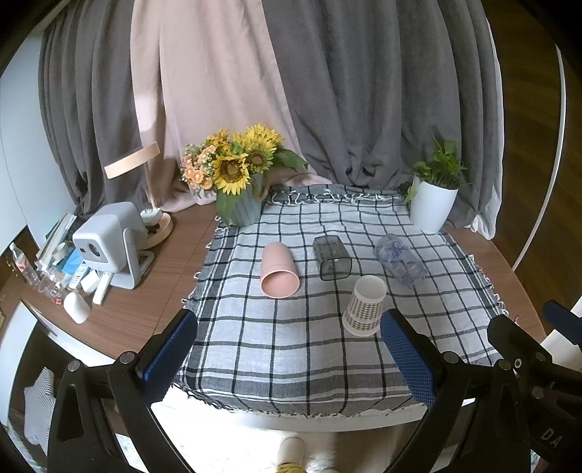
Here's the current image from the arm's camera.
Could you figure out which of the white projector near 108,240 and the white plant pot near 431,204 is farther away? the white plant pot
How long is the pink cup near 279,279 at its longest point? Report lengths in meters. 0.115 m
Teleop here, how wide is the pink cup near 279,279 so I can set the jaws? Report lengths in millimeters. 67 mm
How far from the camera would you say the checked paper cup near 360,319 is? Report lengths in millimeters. 333 mm
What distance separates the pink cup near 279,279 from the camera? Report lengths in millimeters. 442 mm
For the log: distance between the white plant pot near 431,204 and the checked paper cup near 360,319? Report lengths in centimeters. 39.5 cm
